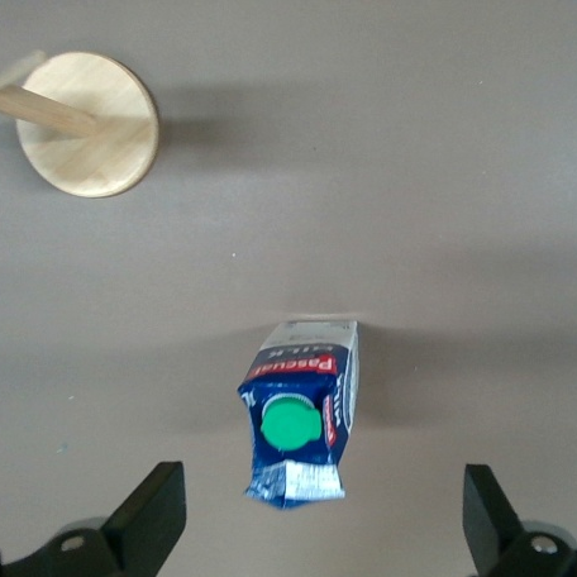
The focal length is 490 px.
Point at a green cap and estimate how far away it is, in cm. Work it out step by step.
Pixel: (292, 423)
Edges: (262, 422), (320, 422)
Size in the image = 320 - 262 = 58 px
Real size ≈ 3.5 cm
Distance from the camera = focal length × real size / size in the image = 490 × 3.5 / 58 = 29.6 cm
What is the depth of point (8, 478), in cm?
51.8
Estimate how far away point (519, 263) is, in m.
0.47
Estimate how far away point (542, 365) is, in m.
0.49
